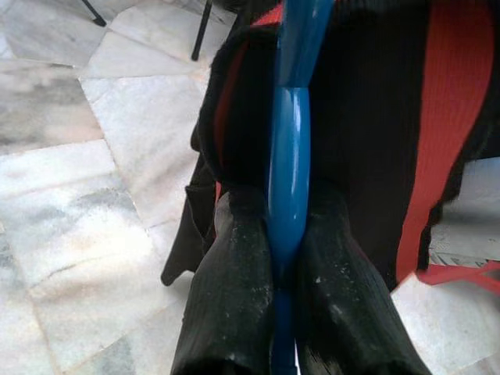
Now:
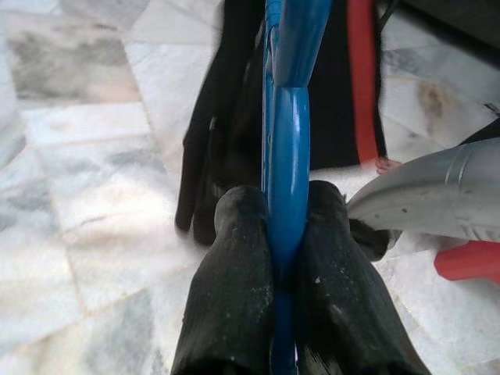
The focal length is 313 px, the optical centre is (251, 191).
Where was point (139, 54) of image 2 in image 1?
[97, 90]
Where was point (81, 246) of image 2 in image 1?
[50, 300]
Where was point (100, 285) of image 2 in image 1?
[74, 340]
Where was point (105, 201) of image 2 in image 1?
[73, 248]
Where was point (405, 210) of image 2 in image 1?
moved
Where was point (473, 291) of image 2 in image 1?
[453, 292]
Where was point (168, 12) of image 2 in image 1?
[124, 46]
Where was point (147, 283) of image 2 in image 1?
[125, 330]
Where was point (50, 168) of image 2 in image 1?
[10, 220]
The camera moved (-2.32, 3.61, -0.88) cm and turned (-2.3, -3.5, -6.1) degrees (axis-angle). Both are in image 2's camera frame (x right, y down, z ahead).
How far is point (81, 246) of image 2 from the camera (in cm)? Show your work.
Same point in image 1: (50, 300)
Lens distortion: small
Corrected for the turn = (50, 300) rotated by (2.3, 3.5, 6.1) degrees = (69, 263)
Parallax in y = 263 − 246 = 17 px
Pixels from centre = 263 − 191 = 72 px
Depth = (focal length × move down − pixels from centre × move ahead) / parallax = (313 × 3.61 − 72 × (-0.88)) / 17 = (1129.93 − (-63.36)) / 17 = 1193.29 / 17 = 70.2 cm
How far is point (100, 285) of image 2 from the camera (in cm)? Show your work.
Same point in image 1: (74, 340)
Lens distortion: small
Corrected for the turn = (74, 340) rotated by (2.3, 3.5, 6.1) degrees = (88, 303)
Parallax in y = 303 − 285 = 18 px
Pixels from centre = 303 − 191 = 112 px
Depth = (focal length × move down − pixels from centre × move ahead) / parallax = (313 × 3.61 − 112 × (-0.88)) / 18 = (1129.93 − (-98.56)) / 18 = 1228.49 / 18 = 68.2 cm
